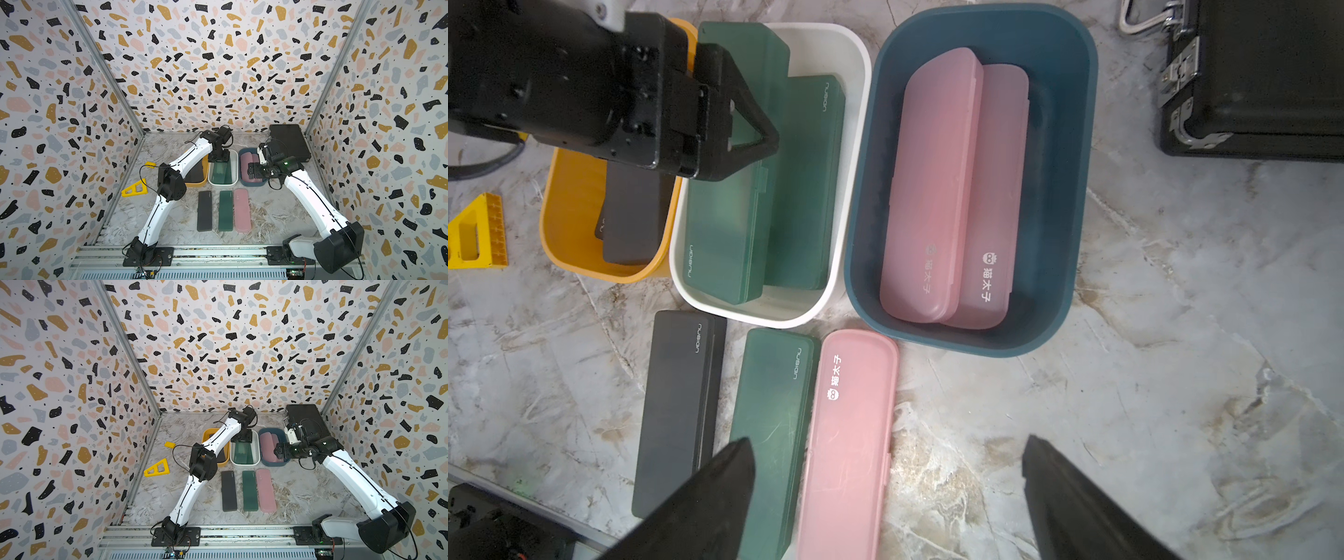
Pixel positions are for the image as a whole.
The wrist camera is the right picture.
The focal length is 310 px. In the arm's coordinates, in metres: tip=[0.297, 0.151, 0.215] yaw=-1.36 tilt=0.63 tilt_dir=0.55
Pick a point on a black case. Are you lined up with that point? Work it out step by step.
Black case: pixel (633, 218)
Where the gripper would land if lowered straight down: (943, 366)
Error right in the image ≈ -0.295 m
Error up in the image ≈ 0.130 m
Image right, in the arm's axes = (cos(yaw), sin(yaw)) = (cos(-1.36), sin(-1.36)) = (0.209, -0.978)
Image up, in the arm's axes = (-sin(yaw), cos(yaw)) = (0.978, 0.209)
Move = error right × image right + error up × image up = -0.295 × (0.209, -0.978) + 0.130 × (0.978, 0.209) = (0.065, 0.316) m
Target = tip + move = (0.297, 0.151) + (0.065, 0.316) = (0.362, 0.467) m
Length of the move = √(0.065² + 0.316²) = 0.323 m
Lined up (within 0.02 m)? 0.323 ≥ 0.02, so no
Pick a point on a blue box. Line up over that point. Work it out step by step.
Blue box: pixel (1074, 193)
Where the gripper would land if lowered straight down: (943, 366)
Error right in the image ≈ 0.096 m
Error up in the image ≈ 0.121 m
Image right, in the arm's axes = (cos(yaw), sin(yaw)) = (cos(-1.36), sin(-1.36)) = (0.209, -0.978)
Image up, in the arm's axes = (-sin(yaw), cos(yaw)) = (0.978, 0.209)
Move = error right × image right + error up × image up = 0.096 × (0.209, -0.978) + 0.121 × (0.978, 0.209) = (0.138, -0.069) m
Target = tip + move = (0.297, 0.151) + (0.138, -0.069) = (0.435, 0.082) m
Length of the move = √(0.138² + (-0.069)²) = 0.154 m
Lined up before moving (within 0.02 m)? 0.154 ≥ 0.02, so no
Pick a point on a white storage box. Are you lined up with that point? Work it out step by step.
White storage box: pixel (759, 318)
Where the gripper would land if lowered straight down: (943, 366)
Error right in the image ≈ -0.145 m
Error up in the image ≈ 0.040 m
Image right, in the arm's axes = (cos(yaw), sin(yaw)) = (cos(-1.36), sin(-1.36)) = (0.209, -0.978)
Image up, in the arm's axes = (-sin(yaw), cos(yaw)) = (0.978, 0.209)
Move = error right × image right + error up × image up = -0.145 × (0.209, -0.978) + 0.040 × (0.978, 0.209) = (0.009, 0.150) m
Target = tip + move = (0.297, 0.151) + (0.009, 0.150) = (0.306, 0.301) m
Length of the move = √(0.009² + 0.150²) = 0.150 m
Lined up (within 0.02 m)? 0.150 ≥ 0.02, so no
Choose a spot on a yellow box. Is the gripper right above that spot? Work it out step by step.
Yellow box: pixel (569, 208)
Where the gripper would land if lowered straight down: (943, 366)
Error right in the image ≈ -0.386 m
Error up in the image ≈ 0.146 m
Image right, in the arm's axes = (cos(yaw), sin(yaw)) = (cos(-1.36), sin(-1.36)) = (0.209, -0.978)
Image up, in the arm's axes = (-sin(yaw), cos(yaw)) = (0.978, 0.209)
Move = error right × image right + error up × image up = -0.386 × (0.209, -0.978) + 0.146 × (0.978, 0.209) = (0.062, 0.408) m
Target = tip + move = (0.297, 0.151) + (0.062, 0.408) = (0.359, 0.559) m
Length of the move = √(0.062² + 0.408²) = 0.413 m
Lined up (within 0.02 m)? 0.413 ≥ 0.02, so no
